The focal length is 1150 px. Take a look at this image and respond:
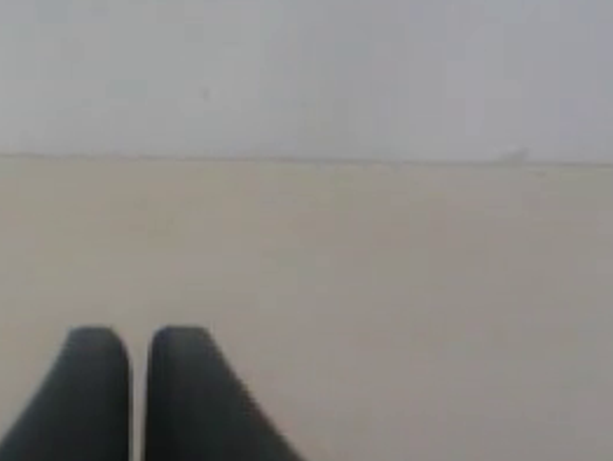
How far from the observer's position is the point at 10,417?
520 mm

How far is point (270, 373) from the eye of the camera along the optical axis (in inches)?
22.77

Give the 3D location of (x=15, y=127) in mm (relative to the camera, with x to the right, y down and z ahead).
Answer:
(-186, -65, 718)

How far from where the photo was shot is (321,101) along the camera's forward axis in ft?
2.473

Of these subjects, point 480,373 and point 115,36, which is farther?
point 115,36

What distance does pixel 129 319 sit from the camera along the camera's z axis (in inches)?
23.57

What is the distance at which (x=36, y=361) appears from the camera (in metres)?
0.557

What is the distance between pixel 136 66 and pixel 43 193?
99 millimetres

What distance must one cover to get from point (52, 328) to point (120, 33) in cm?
20.9

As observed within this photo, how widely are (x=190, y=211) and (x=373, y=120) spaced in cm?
14.6

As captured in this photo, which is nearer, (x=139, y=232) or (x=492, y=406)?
(x=492, y=406)

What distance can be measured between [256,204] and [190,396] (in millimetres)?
624

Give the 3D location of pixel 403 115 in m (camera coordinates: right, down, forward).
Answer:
(0.063, -0.076, 0.772)

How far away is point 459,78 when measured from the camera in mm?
766

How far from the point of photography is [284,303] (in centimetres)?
63.2

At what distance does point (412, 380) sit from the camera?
0.590 metres

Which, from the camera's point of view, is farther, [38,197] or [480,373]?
[38,197]

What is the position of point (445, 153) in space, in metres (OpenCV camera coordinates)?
(0.092, -0.053, 0.795)

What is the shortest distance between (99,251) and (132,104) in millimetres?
121

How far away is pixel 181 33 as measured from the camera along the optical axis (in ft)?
2.317

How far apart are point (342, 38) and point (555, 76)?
0.147 m
